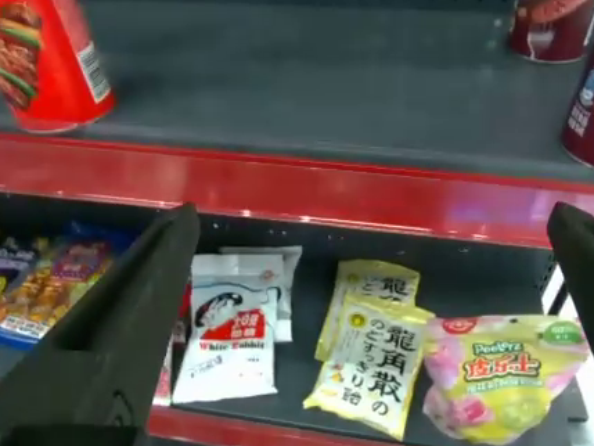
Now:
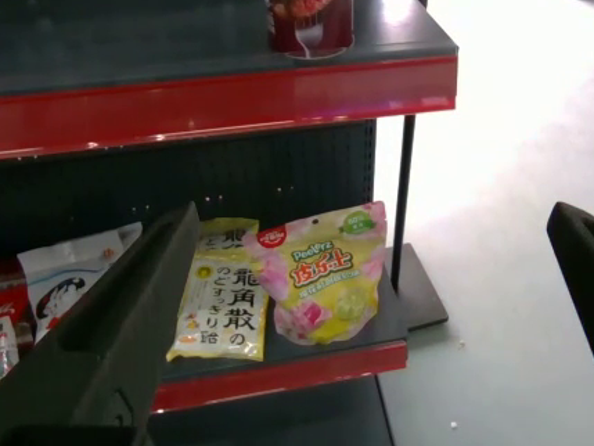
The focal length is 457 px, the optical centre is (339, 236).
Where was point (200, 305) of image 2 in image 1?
[348, 357]
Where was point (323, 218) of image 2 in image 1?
[524, 319]
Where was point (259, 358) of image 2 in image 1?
[399, 436]
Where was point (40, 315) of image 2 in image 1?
[198, 322]
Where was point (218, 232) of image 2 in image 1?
[376, 276]
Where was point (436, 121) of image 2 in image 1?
out of view
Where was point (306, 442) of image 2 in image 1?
out of view
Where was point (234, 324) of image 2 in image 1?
[380, 390]
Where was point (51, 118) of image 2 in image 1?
[306, 187]
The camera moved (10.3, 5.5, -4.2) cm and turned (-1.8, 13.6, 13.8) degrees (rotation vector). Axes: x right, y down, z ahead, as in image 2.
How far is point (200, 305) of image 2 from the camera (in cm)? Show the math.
Same point in image 1: (348, 357)
Lens distortion: small
Without the rotation = (348, 357) rotated by (1.8, -13.6, -13.8) degrees = (267, 351)
Parallax in x = 267 - 200 = 67 px
Pixels from centre = 267 - 339 = -72 px
Depth = (focal length * move right - pixels from centre * move ahead) / parallax = (457 * 10.3 - (-72) * (-4.2)) / 67 = (4707.1 - 302.4) / 67 = 4404.7 / 67 = 65.7 cm
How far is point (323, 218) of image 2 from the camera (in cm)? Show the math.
Same point in image 1: (524, 319)
Lens distortion: small
Without the rotation = (524, 319) rotated by (1.8, -13.6, -13.8) degrees = (419, 269)
Parallax in x = 419 - 323 = 96 px
Pixels from centre = 419 - 339 = 80 px
Depth = (focal length * move right - pixels from centre * move ahead) / parallax = (457 * 10.3 - 80 * (-4.2)) / 96 = (4707.1 - (-336)) / 96 = 5043.1 / 96 = 52.5 cm
